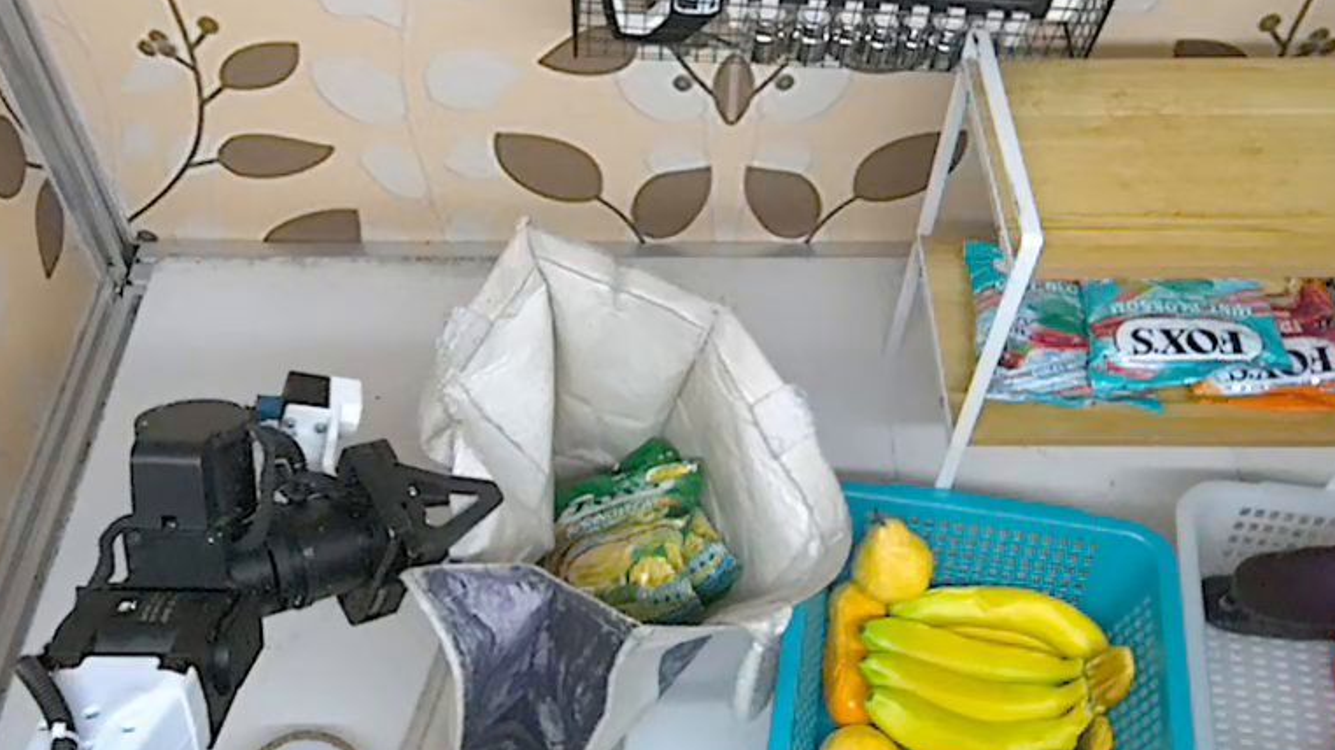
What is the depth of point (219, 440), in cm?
64.4
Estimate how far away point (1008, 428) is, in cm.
88.9
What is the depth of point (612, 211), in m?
1.238
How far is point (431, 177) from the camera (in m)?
1.202
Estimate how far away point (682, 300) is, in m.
0.840
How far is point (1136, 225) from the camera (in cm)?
78.6
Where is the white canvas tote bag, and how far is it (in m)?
(671, 502), 0.912 m
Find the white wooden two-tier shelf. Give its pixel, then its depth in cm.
(1116, 249), 77.5 cm
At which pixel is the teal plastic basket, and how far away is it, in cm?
(1115, 556), 91.2 cm
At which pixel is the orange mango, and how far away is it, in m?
(850, 605), 0.939 m
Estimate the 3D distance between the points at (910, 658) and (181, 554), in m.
0.505
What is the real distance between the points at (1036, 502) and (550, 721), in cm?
48.0
